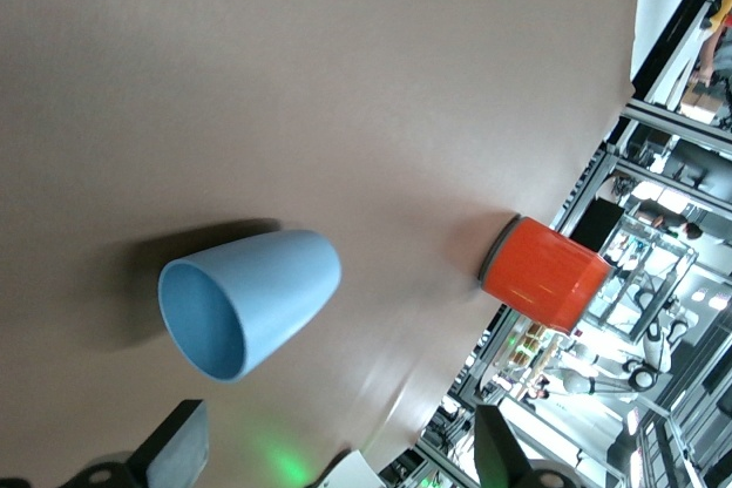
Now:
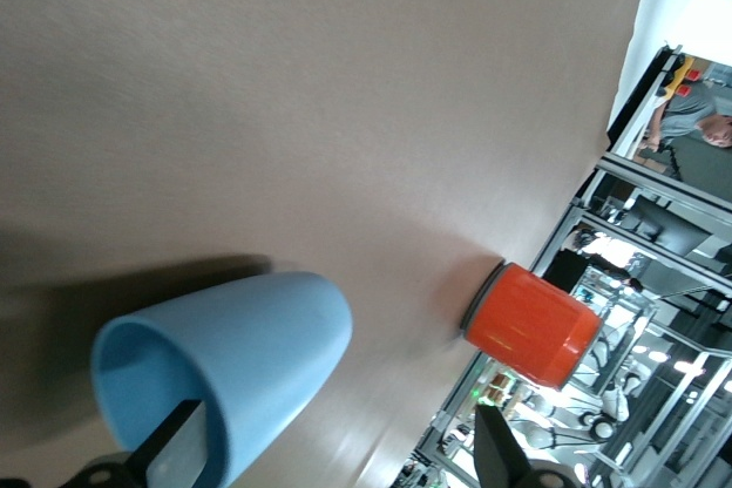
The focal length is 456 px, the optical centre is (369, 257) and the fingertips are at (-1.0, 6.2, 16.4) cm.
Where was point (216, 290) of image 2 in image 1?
[235, 244]
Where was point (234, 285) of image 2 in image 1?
[248, 240]
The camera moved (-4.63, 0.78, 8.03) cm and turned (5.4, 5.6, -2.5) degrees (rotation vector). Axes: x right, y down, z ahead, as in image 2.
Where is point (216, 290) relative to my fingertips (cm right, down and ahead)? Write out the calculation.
In image 1: (235, 244)
Lens distortion: small
Corrected for the turn = (235, 244) rotated by (-5.4, -5.6, 2.5) degrees = (185, 280)
Disparity in x = 185 - 216 = -31 px
Pixels from centre = 185 - 369 = -184 px
Depth = (focal length * move right - pixels from centre * move ahead) / disparity = (456 * (-4.63) - (-184) * 8.03) / (-31) = (-2111.28 - (-1477.52)) / (-31) = -633.76 / (-31) = 20.4 cm
Right of the camera = (x - centre x) * depth / focal length = (216 - 369) * 20.4 / 456 = -6.8 cm
Down from the camera = (y - centre y) * depth / focal length = (290 - 257) * 20.4 / 456 = 1.5 cm
Offset = (right, down, depth) - fingertips = (-6.8, 1.5, 20.4) - (-1.0, 6.2, 16.4) = (-5.8, -4.7, 4.0) cm
Would closing now pinch that exact spot? no
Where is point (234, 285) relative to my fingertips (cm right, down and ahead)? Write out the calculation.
In image 1: (248, 240)
Lens distortion: small
Corrected for the turn = (248, 240) rotated by (-5.4, -5.6, 2.5) degrees = (199, 277)
Disparity in x = 199 - 234 = -35 px
Pixels from centre = 199 - 369 = -170 px
Depth = (focal length * move right - pixels from centre * move ahead) / disparity = (456 * (-4.63) - (-170) * 8.03) / (-35) = (-2111.28 - (-1365.1)) / (-35) = -746.18 / (-35) = 21.3 cm
Right of the camera = (x - centre x) * depth / focal length = (234 - 369) * 21.3 / 456 = -6.3 cm
Down from the camera = (y - centre y) * depth / focal length = (285 - 257) * 21.3 / 456 = 1.3 cm
Offset = (right, down, depth) - fingertips = (-6.3, 1.3, 21.3) - (-1.0, 6.2, 16.4) = (-5.3, -4.9, 4.9) cm
Would closing now pinch that exact spot? no
